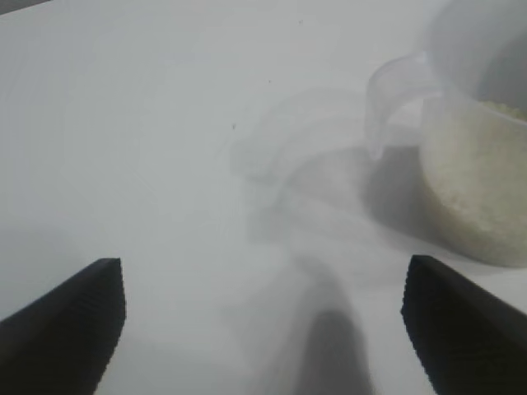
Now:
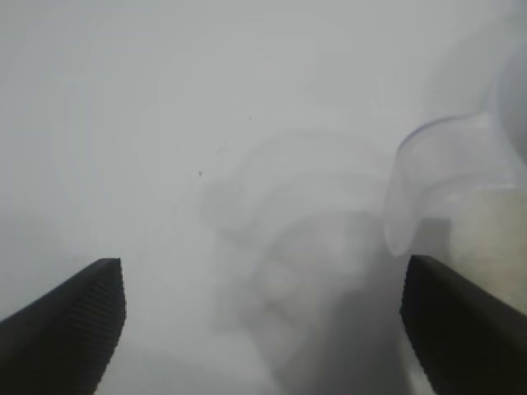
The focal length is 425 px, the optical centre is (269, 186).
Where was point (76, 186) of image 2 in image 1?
[134, 143]
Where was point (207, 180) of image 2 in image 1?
[239, 129]
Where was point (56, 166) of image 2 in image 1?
[115, 130]
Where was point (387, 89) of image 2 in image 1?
[384, 42]
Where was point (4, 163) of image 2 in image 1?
[73, 131]
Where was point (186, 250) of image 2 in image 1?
[229, 181]
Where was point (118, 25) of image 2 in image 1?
[147, 11]
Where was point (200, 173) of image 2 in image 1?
[233, 124]
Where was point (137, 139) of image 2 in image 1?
[178, 103]
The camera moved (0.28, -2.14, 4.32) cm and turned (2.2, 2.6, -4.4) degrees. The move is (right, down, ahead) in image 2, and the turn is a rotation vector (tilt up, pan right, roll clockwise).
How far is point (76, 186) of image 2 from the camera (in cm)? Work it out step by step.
Same point in image 1: (134, 143)
Lens distortion: small
Without the rotation = (134, 143) rotated by (-2.2, -2.6, 4.4) degrees = (116, 148)
Shift in x = 116 - 76 = 40 px
Pixels from centre = 116 - 269 = -153 px
Depth = (focal length * move right - pixels from centre * move ahead) / shift = (425 * 0.28 - (-153) * 4.32) / 40 = (119 - (-660.96)) / 40 = 779.96 / 40 = 19.5 cm
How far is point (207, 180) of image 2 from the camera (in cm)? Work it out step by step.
Same point in image 1: (239, 129)
Lens distortion: small
Without the rotation = (239, 129) rotated by (-2.2, -2.6, 4.4) degrees = (224, 142)
Shift in y = 142 - 180 = -38 px
Pixels from centre = 142 - 186 = -44 px
Depth = (focal length * move down - pixels from centre * move ahead) / shift = (425 * (-2.14) - (-44) * 4.32) / (-38) = (-909.5 - (-190.08)) / (-38) = -719.42 / (-38) = 18.9 cm
